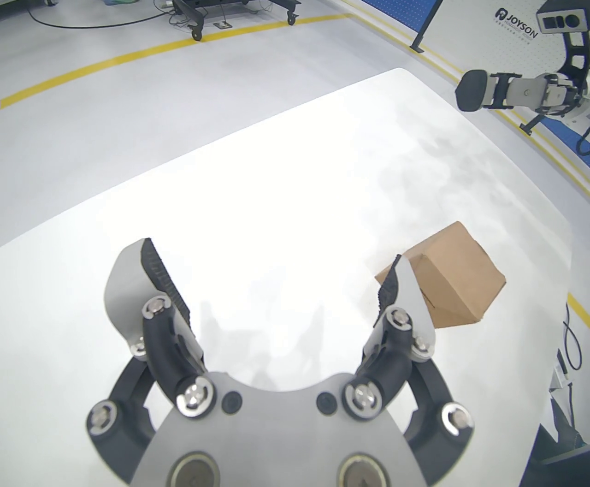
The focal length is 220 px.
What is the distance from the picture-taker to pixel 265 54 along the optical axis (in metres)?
1.599

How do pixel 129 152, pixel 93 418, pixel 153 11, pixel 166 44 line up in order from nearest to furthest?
pixel 93 418, pixel 129 152, pixel 166 44, pixel 153 11

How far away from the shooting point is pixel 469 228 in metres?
0.363

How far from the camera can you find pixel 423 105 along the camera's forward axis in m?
0.496

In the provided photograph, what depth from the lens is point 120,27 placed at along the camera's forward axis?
4.717 ft

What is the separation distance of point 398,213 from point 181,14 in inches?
96.49

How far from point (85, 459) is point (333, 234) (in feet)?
1.035

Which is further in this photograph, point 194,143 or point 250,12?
point 250,12

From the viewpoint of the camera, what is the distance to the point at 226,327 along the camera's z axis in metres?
0.213

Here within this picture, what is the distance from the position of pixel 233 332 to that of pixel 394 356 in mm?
169

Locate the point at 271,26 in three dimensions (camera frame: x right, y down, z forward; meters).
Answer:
(-0.095, -1.935, 1.829)

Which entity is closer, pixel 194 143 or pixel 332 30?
pixel 194 143

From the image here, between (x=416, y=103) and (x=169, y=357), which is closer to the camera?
(x=169, y=357)

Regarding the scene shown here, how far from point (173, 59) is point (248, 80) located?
51.1 cm

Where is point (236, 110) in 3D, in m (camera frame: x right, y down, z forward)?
(-0.268, -0.799, 1.265)

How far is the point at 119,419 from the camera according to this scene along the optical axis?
6.1 centimetres

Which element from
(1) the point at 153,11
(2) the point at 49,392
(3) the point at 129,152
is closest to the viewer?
(2) the point at 49,392

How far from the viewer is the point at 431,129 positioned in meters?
0.458

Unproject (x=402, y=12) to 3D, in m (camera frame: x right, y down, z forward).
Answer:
(1.299, -2.538, 2.158)

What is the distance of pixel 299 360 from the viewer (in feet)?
0.711

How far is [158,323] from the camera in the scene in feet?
0.258

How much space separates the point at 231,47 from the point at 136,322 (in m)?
2.128

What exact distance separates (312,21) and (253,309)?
117.15 inches
